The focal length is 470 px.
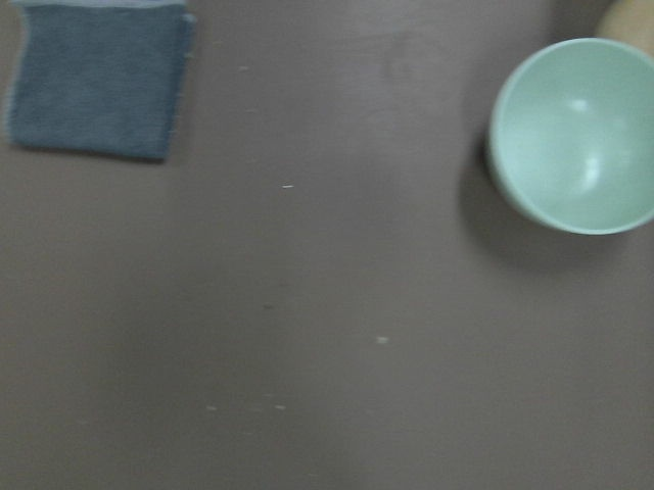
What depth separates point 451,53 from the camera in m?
0.38

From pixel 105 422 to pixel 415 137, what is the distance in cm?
31.5

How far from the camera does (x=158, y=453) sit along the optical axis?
343 mm

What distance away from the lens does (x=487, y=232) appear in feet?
1.19

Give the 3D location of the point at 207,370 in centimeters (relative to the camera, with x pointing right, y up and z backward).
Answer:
(-8.9, -9.4, -35.0)

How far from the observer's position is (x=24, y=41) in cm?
36.6

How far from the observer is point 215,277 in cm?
35.6

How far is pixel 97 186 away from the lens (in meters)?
0.36

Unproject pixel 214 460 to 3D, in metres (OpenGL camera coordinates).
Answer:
(-0.083, -0.158, -0.343)

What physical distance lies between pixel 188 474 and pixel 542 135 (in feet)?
1.19

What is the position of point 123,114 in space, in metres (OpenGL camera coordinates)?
(-0.154, 0.097, -0.355)

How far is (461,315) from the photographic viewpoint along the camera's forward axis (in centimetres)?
35.6

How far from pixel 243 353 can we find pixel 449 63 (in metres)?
0.28

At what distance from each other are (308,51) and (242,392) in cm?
26.8

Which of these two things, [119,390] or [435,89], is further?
[435,89]

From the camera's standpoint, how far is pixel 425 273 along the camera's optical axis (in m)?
0.36

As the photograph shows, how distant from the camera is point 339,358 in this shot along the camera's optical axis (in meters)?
0.35

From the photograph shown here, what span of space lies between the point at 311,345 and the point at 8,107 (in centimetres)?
29.4

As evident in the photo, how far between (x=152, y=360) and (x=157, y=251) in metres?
0.08
